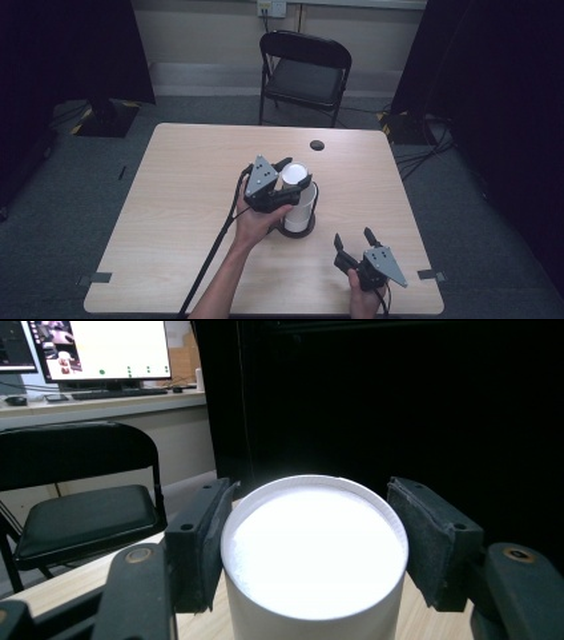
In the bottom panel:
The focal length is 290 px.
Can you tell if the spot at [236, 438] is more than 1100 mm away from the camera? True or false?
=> True
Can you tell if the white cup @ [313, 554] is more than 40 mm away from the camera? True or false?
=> True
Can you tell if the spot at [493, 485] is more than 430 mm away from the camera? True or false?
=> True
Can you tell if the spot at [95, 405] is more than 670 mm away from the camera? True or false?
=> True
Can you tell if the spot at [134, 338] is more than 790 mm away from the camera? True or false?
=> True
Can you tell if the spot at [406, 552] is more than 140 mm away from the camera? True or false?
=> False
